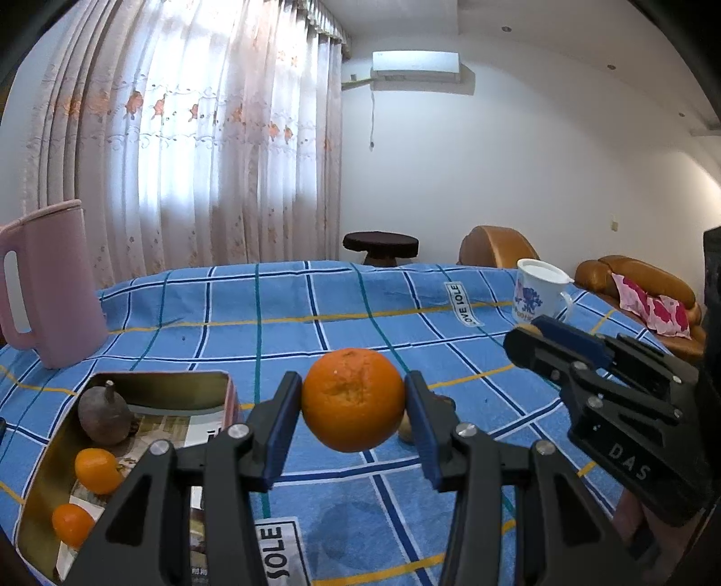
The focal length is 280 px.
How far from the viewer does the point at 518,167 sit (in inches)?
76.10

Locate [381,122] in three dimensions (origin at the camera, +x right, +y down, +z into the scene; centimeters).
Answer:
(26.7, -172.6, 213.2)

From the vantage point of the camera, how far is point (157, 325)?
0.332 meters

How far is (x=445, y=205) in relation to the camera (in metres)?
2.282

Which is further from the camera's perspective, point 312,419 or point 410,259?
point 410,259

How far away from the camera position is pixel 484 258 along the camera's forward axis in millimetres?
1388

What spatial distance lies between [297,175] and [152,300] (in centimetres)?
179.6

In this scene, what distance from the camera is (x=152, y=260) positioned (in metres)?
0.901

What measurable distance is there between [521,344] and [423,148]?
8.369 ft

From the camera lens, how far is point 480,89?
1723 mm

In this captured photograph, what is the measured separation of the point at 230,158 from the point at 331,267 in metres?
1.147

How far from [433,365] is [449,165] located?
7.889ft

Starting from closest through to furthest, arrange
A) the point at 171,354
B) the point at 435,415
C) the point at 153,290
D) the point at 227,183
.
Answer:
the point at 435,415, the point at 171,354, the point at 153,290, the point at 227,183

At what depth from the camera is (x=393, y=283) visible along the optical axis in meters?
0.418

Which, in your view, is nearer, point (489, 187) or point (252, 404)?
point (252, 404)

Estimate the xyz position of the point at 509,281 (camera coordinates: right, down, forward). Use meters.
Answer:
(0.303, -0.053, 0.471)

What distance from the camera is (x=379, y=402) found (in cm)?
10.2
